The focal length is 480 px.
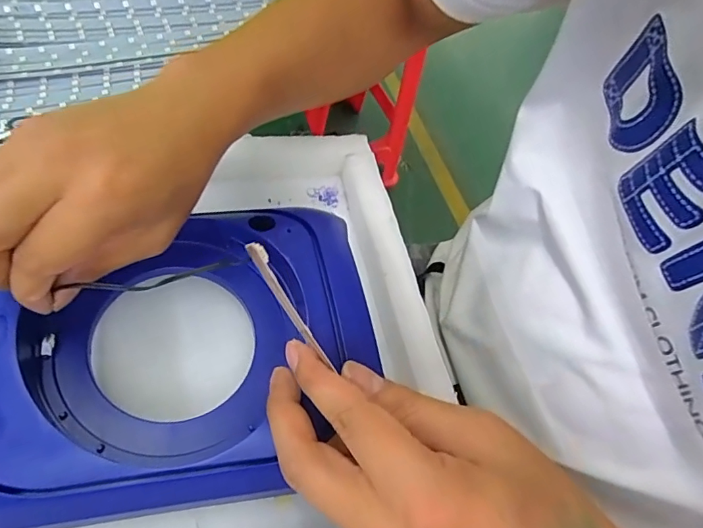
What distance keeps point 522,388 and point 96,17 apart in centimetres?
51.8

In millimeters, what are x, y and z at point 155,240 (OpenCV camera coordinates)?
(-103, -12, 234)

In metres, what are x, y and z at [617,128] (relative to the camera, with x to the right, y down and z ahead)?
(0.148, -0.078, 0.310)

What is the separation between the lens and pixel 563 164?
1.147ft

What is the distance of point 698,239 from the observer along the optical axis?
0.273m

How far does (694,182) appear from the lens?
0.864 ft

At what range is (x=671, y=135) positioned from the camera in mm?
272

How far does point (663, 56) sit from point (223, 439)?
295 mm

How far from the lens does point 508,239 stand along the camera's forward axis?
39.6 cm

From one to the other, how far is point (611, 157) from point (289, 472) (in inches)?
10.39

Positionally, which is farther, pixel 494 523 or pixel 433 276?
pixel 433 276

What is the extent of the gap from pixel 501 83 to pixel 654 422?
460 millimetres

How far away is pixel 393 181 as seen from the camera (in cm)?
144.1

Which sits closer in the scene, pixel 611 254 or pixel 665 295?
pixel 665 295

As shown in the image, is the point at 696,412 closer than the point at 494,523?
No

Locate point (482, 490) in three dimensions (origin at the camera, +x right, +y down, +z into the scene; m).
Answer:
(0.045, 0.081, 0.178)

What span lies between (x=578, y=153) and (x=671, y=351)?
13.1 cm

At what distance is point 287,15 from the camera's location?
31.9 cm

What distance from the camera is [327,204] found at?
14.65 inches

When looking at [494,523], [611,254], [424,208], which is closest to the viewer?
[494,523]

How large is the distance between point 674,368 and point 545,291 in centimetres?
9.4

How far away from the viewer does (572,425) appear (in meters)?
0.351

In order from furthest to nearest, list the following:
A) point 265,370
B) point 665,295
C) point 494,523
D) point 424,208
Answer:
point 424,208 > point 665,295 > point 265,370 > point 494,523
